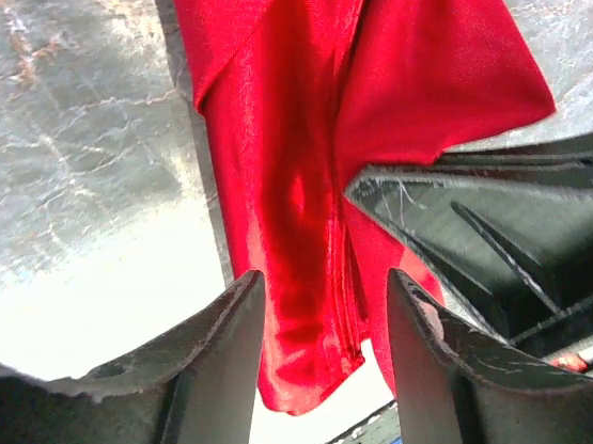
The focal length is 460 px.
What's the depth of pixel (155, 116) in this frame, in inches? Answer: It's about 5.8 in away.
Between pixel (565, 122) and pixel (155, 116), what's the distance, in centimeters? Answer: The distance is about 26.5 cm.
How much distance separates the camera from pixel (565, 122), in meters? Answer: Looks like 0.291 m.
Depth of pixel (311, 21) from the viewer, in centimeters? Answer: Approximately 15.0 cm.
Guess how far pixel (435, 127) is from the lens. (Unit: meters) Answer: I'd estimate 0.150 m.
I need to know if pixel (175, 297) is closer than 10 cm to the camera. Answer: No.
